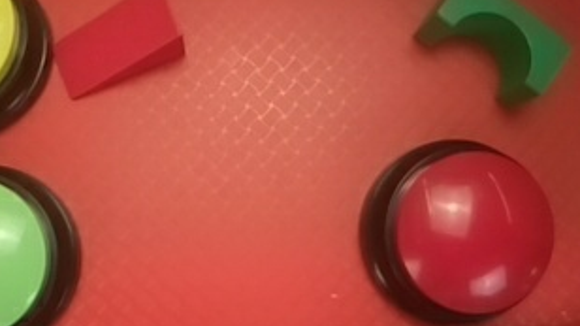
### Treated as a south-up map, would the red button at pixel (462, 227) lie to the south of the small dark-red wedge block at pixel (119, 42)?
no

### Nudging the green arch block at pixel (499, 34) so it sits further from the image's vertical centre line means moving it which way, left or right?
right

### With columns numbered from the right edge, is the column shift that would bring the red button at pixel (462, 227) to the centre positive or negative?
positive

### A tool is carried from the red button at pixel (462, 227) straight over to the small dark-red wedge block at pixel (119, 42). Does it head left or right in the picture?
left

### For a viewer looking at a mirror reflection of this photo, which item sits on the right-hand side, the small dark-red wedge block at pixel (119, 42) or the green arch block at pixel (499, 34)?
the small dark-red wedge block

